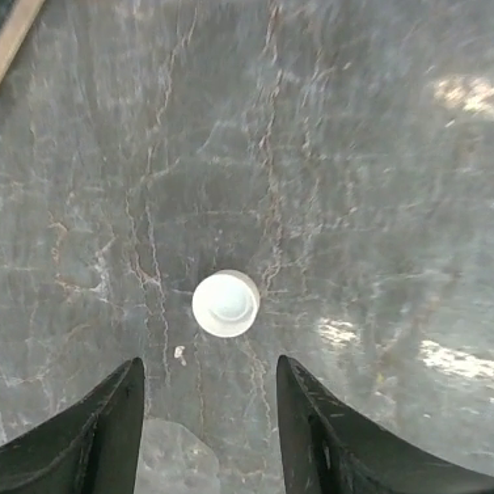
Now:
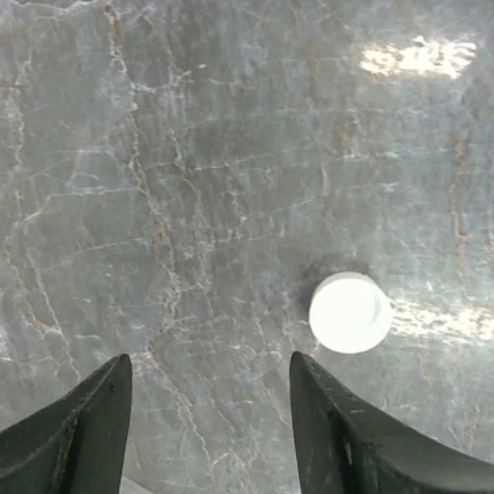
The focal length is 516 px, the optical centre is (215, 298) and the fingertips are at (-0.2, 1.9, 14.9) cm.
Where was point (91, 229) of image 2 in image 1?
[210, 195]
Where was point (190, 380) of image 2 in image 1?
[269, 349]
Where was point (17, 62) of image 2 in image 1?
[178, 34]
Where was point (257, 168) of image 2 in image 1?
[376, 166]
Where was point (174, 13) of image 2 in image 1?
[332, 14]
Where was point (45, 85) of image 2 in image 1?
[198, 59]
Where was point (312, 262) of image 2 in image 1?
[407, 261]
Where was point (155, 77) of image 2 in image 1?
[301, 68]
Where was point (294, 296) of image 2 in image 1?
[384, 289]
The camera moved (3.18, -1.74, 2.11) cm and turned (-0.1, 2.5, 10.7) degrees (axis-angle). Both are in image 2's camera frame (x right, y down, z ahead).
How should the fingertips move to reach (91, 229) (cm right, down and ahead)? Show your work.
Match in image 1: (210, 195)
Lens distortion: small
Without the rotation = (210, 195) rotated by (0.1, -2.5, -10.7) degrees = (168, 199)
Parallax in x = 168 - 91 = 77 px
Pixels from centre = 168 - 215 = -47 px
Depth = (focal length * move right - pixels from centre * move ahead) / parallax = (516 * 3.18 - (-47) * 2.11) / 77 = (1640.88 - (-99.17)) / 77 = 1740.05 / 77 = 22.6 cm
Right of the camera = (x - centre x) * depth / focal length = (91 - 215) * 22.6 / 516 = -5.4 cm
Down from the camera = (y - centre y) * depth / focal length = (229 - 298) * 22.6 / 516 = -3.0 cm
Offset = (right, down, depth) - fingertips = (-5.4, -3.0, 22.6) - (-0.2, 1.9, 14.9) = (-5.2, -4.9, 7.7) cm
Between the fingers? no
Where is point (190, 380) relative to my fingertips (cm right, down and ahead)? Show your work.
Match in image 1: (269, 349)
Lens distortion: small
Without the rotation = (269, 349) rotated by (0.1, -2.5, -10.7) degrees = (255, 339)
Parallax in x = 255 - 190 = 65 px
Pixels from centre = 255 - 215 = 40 px
Depth = (focal length * move right - pixels from centre * move ahead) / parallax = (516 * 3.18 - 40 * 2.11) / 65 = (1640.88 - 84.4) / 65 = 1556.48 / 65 = 23.9 cm
Right of the camera = (x - centre x) * depth / focal length = (190 - 215) * 23.9 / 516 = -1.2 cm
Down from the camera = (y - centre y) * depth / focal length = (380 - 298) * 23.9 / 516 = 3.8 cm
Offset = (right, down, depth) - fingertips = (-1.2, 3.8, 23.9) - (-0.2, 1.9, 14.9) = (-1.0, 1.9, 9.0) cm
Between the fingers? no
